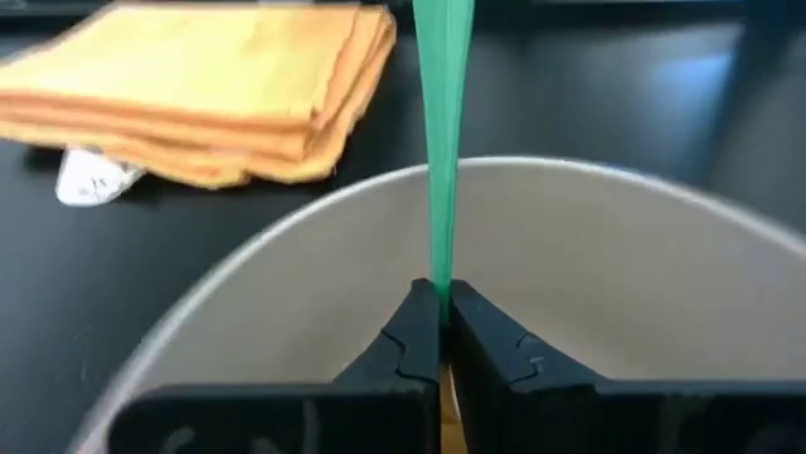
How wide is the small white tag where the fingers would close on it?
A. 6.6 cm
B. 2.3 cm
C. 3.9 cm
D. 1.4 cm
C. 3.9 cm
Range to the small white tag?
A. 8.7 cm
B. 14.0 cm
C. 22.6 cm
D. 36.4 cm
C. 22.6 cm
